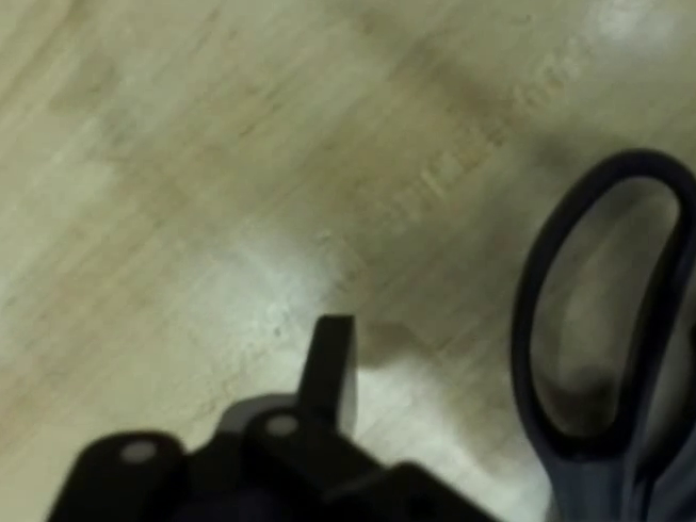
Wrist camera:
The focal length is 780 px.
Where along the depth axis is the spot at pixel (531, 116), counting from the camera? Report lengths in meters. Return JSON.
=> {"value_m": 0.155}
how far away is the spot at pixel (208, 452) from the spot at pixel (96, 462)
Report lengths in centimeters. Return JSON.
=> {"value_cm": 1.7}
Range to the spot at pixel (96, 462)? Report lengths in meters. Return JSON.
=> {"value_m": 0.107}
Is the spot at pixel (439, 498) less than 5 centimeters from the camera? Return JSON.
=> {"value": false}
